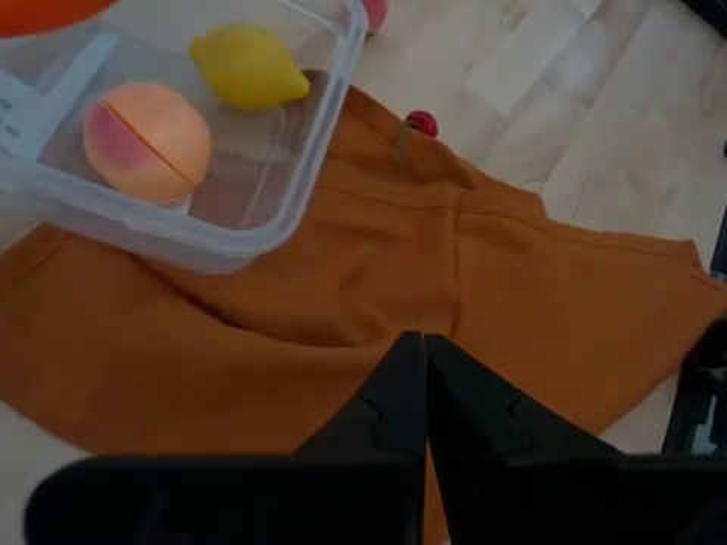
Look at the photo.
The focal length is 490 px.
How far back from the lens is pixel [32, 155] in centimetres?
About 23.7 centimeters.

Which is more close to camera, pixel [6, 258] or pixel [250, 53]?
Pretty sure it's pixel [6, 258].

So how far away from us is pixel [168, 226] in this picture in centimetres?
17.1 centimeters or so.

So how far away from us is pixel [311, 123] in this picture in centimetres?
Around 27.9 centimeters.

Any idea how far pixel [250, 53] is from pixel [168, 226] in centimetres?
roughly 12.6 centimeters

